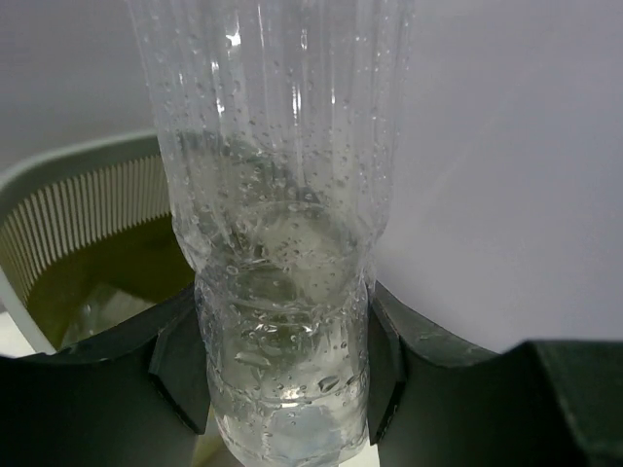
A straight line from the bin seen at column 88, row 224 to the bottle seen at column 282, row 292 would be 31.0 cm long.
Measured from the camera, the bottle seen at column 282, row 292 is 10.3 cm away.
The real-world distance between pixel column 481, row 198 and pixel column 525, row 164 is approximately 8.3 cm.
